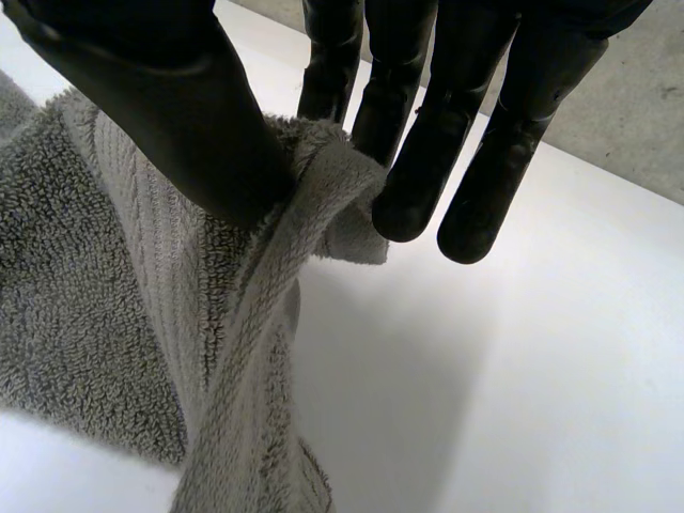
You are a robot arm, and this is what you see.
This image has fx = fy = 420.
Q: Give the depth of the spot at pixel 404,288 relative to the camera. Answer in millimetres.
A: 326 mm.
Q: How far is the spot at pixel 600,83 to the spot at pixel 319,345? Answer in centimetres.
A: 48.8 cm.
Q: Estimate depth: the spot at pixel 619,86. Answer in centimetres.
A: 50.1 cm.
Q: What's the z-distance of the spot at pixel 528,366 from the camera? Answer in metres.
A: 0.296 m.
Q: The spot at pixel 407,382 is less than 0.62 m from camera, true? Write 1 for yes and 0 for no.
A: 1
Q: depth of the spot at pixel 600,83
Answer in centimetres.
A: 51.0 cm.
